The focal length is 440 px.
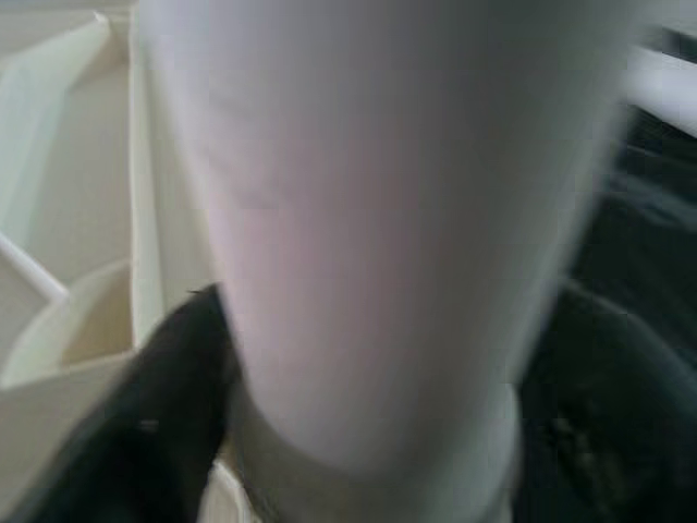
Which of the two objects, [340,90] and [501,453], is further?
[501,453]

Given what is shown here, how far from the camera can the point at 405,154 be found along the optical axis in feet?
0.142

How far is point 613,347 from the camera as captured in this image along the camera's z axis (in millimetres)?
62

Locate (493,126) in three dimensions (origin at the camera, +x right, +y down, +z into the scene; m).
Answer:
(0.015, -0.013, 0.044)

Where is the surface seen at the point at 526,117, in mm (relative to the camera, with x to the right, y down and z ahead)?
(19, -15, 46)

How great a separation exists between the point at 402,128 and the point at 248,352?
0.123 feet

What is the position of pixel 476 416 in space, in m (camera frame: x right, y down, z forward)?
(0.018, 0.022, 0.060)

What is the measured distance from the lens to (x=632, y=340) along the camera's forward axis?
0.062 meters

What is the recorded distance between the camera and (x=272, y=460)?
6.2cm

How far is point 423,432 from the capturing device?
5.6 cm

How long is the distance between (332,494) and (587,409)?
0.038 metres

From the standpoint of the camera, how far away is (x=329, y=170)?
0.045 metres

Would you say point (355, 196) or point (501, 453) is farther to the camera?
point (501, 453)

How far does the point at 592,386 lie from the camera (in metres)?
0.062

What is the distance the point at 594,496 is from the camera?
62 millimetres

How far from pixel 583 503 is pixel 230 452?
0.057 metres

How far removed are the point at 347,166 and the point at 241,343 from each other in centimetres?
3.3

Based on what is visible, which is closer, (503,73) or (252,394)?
(503,73)

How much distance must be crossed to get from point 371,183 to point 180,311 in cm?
4.0

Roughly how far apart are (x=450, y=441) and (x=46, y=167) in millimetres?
252

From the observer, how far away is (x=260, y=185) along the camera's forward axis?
5.0 cm
